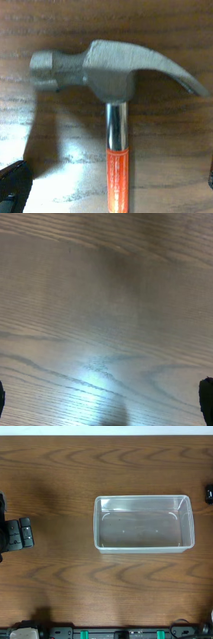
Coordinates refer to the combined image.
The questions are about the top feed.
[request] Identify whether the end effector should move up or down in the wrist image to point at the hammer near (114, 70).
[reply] Up
